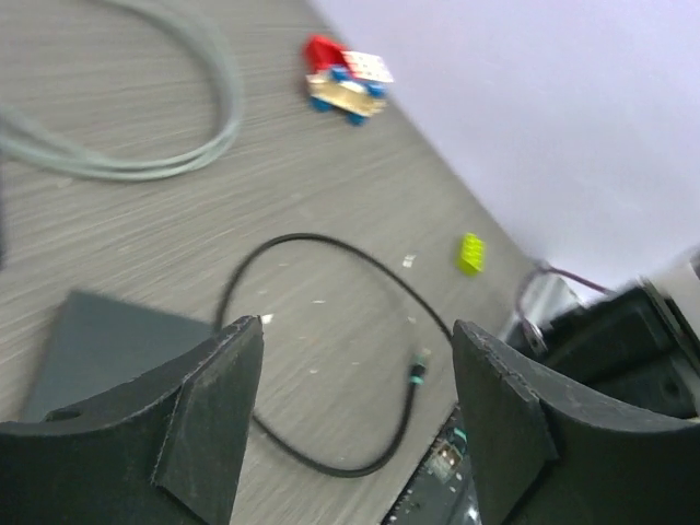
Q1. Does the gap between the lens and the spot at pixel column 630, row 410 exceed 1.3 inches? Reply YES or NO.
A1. YES.

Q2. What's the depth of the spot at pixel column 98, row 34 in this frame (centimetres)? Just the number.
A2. 48.6

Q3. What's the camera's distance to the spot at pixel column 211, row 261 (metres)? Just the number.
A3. 0.419

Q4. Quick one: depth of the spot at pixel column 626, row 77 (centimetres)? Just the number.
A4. 66.1

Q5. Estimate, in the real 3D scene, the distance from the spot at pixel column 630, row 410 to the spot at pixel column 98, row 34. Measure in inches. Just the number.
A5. 22.5

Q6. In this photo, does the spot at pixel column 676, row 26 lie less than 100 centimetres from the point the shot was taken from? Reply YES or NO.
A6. YES.

